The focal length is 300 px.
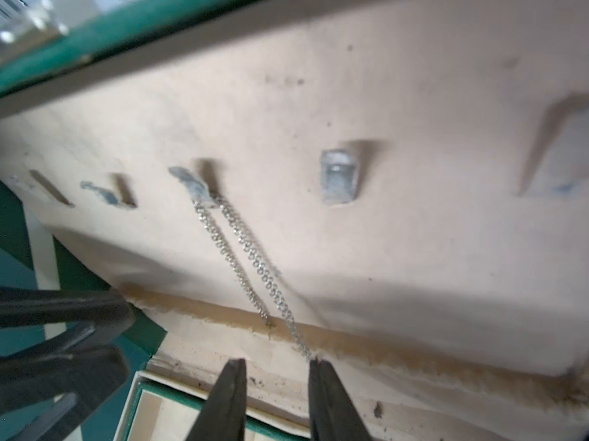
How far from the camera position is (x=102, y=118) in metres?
0.073

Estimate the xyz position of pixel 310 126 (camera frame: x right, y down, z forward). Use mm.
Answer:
(3, -18, 60)

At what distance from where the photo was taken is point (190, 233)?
103 millimetres

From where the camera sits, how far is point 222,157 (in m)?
0.072

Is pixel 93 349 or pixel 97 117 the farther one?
pixel 93 349

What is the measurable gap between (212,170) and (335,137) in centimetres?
3.4

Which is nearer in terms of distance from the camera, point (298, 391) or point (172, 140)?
point (172, 140)

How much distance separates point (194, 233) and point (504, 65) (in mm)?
91

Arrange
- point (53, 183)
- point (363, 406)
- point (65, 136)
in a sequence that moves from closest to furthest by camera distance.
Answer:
point (65, 136), point (53, 183), point (363, 406)

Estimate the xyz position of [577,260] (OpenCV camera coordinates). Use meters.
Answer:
(0.060, 0.008, 0.069)

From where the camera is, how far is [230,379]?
86mm

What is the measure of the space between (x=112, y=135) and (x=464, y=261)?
97 millimetres

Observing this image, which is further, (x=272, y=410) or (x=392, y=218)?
(x=272, y=410)

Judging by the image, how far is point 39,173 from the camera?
10.5 centimetres

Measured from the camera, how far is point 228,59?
0.181 feet

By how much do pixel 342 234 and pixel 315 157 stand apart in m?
0.024

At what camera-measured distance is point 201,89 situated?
0.196 feet

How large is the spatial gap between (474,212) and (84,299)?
0.394ft

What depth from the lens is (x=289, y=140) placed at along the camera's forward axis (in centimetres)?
6.4

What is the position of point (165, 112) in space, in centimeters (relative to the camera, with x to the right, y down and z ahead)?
(-3.0, -2.4, 6.6)

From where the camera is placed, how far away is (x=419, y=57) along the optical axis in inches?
1.91

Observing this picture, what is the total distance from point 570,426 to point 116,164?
16.4cm

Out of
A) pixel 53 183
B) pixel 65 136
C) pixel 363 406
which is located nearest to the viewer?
pixel 65 136
